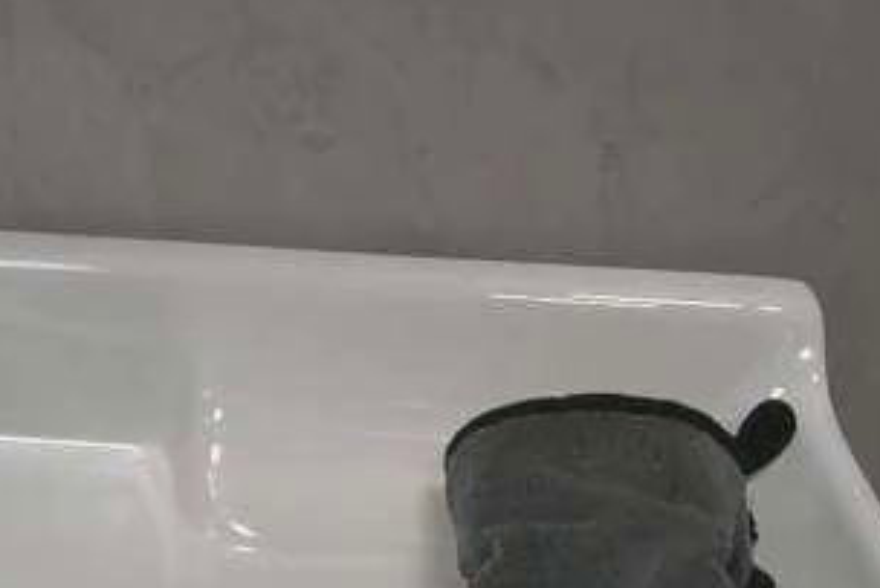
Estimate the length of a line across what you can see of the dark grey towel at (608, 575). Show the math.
True span ≈ 8.6 cm
Edges: (462, 577), (766, 573)
Span in pixels = √((766 - 462)² + (577 - 573)²) = 304 px
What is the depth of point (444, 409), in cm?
38.9
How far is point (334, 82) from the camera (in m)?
0.374
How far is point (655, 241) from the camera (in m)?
0.415
